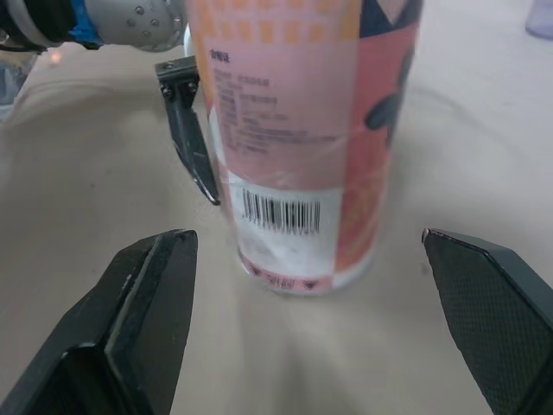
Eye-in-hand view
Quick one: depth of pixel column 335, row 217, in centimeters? It's 10.8 cm away.
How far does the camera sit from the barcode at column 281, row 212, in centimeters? Roughly 10.5 cm.
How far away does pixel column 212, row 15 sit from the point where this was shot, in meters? About 0.075 m.
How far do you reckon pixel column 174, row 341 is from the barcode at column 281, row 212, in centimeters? Straight line: 4.8 cm.
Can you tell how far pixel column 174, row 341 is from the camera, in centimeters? That's 7.4 cm.
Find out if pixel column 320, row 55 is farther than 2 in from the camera Yep
